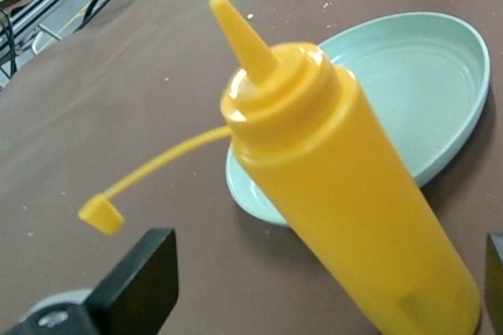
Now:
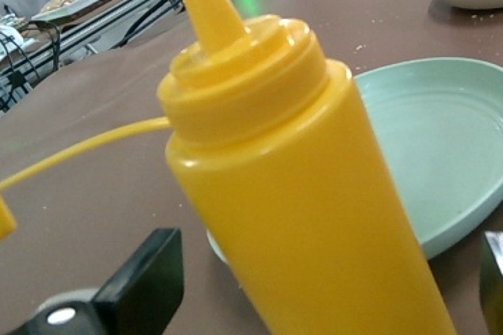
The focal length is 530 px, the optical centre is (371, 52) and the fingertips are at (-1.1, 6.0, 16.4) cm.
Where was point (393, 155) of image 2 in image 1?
[376, 105]
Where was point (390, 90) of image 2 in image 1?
[364, 46]
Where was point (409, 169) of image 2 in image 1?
[391, 115]
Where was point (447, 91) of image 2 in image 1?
[414, 43]
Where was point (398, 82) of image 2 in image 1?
[370, 38]
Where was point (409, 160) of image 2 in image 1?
[389, 106]
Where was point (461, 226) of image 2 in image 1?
[441, 160]
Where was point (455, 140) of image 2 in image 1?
[427, 86]
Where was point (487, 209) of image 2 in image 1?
[460, 142]
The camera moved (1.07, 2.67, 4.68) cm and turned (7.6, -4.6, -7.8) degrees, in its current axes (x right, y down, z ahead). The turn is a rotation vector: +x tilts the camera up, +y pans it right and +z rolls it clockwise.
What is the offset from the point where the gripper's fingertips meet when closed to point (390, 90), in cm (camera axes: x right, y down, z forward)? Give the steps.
In image 1: (364, 46)
Lens distortion: small
Corrected for the turn = (364, 46) rotated by (-7.6, 4.6, 7.8) degrees = (403, 119)
Disparity in y = 119 - 90 = 29 px
Pixels from centre = 119 - 52 = 67 px
Depth = (focal length * move down - pixels from centre * move ahead) / disparity = (530 * 2.67 - 67 * 4.68) / 29 = (1415.1 - 313.56) / 29 = 1101.54 / 29 = 38.0 cm
Right of the camera = (x - centre x) * depth / focal length = (390 - 371) * 38.0 / 530 = 1.4 cm
Down from the camera = (y - centre y) * depth / focal length = (90 - 52) * 38.0 / 530 = 2.7 cm
Offset = (right, down, depth) - fingertips = (1.4, 2.7, 38.0) - (-1.1, 6.0, 16.4) = (2.5, -3.3, 21.6) cm
Between the fingers? no
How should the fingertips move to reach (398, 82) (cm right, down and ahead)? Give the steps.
In image 1: (370, 38)
Lens distortion: small
Corrected for the turn = (370, 38) rotated by (-7.6, 4.6, 7.8) degrees = (410, 111)
Disparity in y = 111 - 82 = 29 px
Pixels from centre = 111 - 52 = 59 px
Depth = (focal length * move down - pixels from centre * move ahead) / disparity = (530 * 2.67 - 59 * 4.68) / 29 = (1415.1 - 276.12) / 29 = 1138.98 / 29 = 39.3 cm
Right of the camera = (x - centre x) * depth / focal length = (398 - 371) * 39.3 / 530 = 2.0 cm
Down from the camera = (y - centre y) * depth / focal length = (82 - 52) * 39.3 / 530 = 2.2 cm
Offset = (right, down, depth) - fingertips = (2.0, 2.2, 39.3) - (-1.1, 6.0, 16.4) = (3.1, -3.8, 22.9) cm
Between the fingers? no
